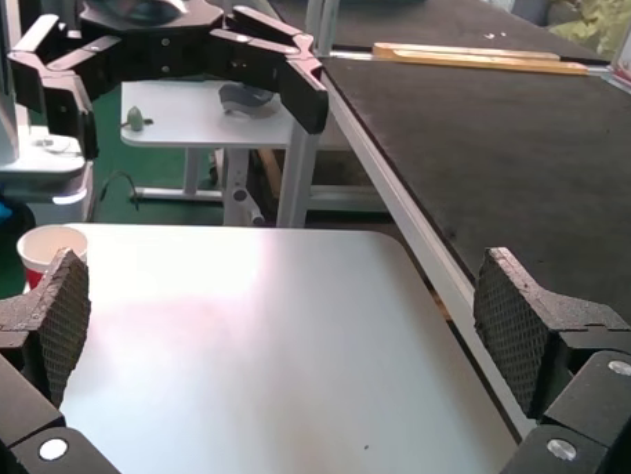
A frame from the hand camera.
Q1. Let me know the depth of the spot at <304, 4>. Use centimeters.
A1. about 175.3 cm

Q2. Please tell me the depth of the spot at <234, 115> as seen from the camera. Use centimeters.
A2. about 176.6 cm

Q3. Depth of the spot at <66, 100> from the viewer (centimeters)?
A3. about 25.4 cm

